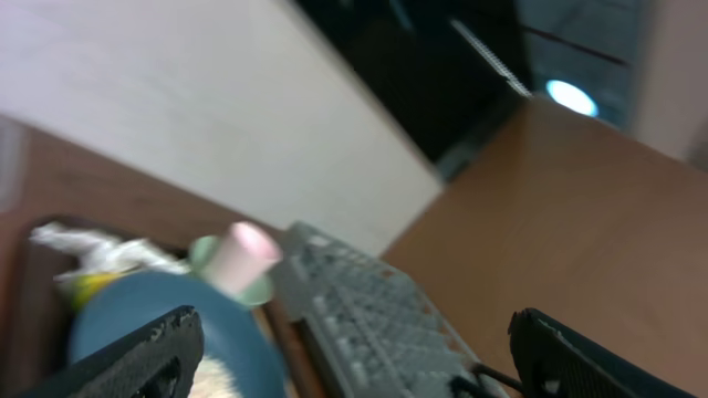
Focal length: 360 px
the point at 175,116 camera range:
574 millimetres
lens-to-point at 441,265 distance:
1093 millimetres
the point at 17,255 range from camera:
319 millimetres
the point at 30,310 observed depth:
289 millimetres
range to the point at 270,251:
505 millimetres
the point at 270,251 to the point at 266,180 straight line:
280 millimetres
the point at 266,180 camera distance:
752 millimetres
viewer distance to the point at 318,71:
668 millimetres
